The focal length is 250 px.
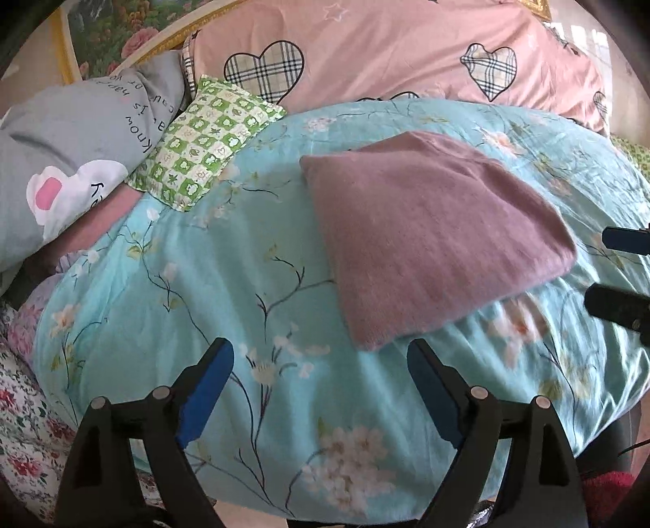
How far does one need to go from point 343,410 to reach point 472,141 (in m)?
0.48

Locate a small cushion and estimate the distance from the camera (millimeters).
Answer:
(207, 138), 444 millimeters

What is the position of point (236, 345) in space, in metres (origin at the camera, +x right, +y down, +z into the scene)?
(-0.070, 0.062, 0.190)

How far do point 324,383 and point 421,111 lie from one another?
1.805 ft

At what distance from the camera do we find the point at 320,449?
14.0cm

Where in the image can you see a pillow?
(73, 154)

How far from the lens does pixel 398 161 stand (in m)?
0.24

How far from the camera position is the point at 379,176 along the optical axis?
0.23 meters

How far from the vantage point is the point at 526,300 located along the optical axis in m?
0.16

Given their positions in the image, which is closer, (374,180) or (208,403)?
(208,403)

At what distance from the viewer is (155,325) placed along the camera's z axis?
22.4cm

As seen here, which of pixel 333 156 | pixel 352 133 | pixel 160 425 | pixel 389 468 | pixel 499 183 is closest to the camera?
pixel 160 425

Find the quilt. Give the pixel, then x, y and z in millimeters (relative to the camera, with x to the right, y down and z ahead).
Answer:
(228, 293), at (-92, 22, 233)

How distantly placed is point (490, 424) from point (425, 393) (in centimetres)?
4.0

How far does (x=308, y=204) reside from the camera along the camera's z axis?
31.8 centimetres

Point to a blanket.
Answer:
[406, 53]

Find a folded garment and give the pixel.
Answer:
(427,240)

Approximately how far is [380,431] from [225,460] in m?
0.12

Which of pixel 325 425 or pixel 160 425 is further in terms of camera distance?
pixel 325 425

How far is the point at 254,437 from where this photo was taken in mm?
146

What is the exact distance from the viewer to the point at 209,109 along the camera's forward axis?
0.45 m

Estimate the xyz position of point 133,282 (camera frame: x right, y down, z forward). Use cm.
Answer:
(-28.0, 1.8, 29.5)
